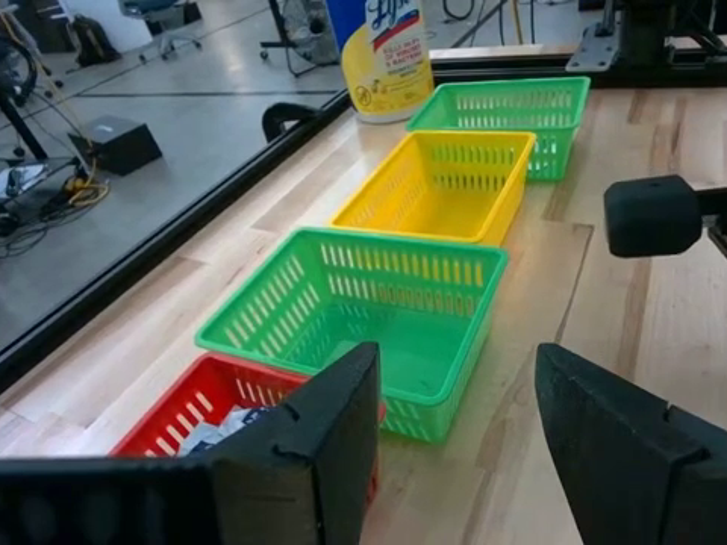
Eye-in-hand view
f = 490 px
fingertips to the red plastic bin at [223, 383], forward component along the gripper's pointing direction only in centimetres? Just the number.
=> 13.0
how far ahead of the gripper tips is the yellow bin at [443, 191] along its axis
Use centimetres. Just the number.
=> 34.9
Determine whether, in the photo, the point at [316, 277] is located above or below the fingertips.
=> above
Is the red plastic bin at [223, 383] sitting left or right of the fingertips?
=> left
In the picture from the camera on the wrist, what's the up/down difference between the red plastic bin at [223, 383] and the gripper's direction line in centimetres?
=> 8.8 down
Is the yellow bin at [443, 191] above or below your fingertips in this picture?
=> above
